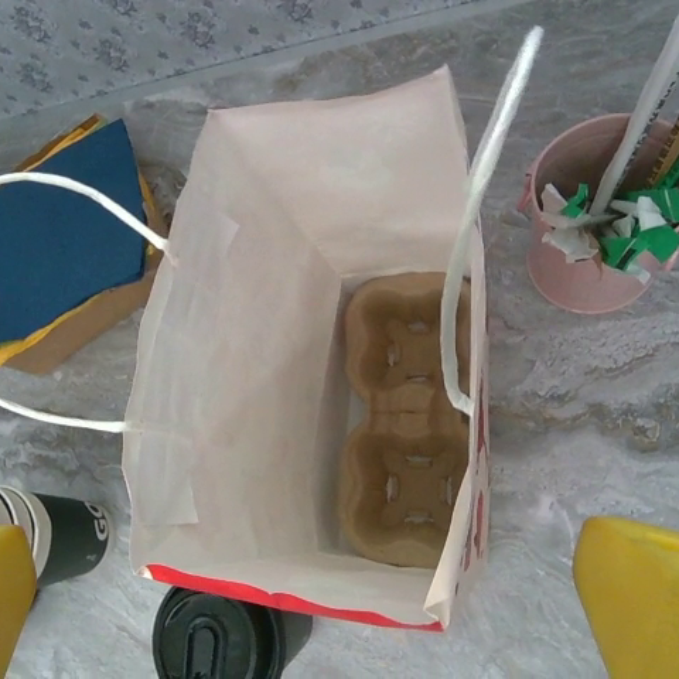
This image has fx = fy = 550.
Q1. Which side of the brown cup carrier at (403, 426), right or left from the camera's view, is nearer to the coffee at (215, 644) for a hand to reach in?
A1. Left

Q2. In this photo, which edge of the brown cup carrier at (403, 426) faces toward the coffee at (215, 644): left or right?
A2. Left

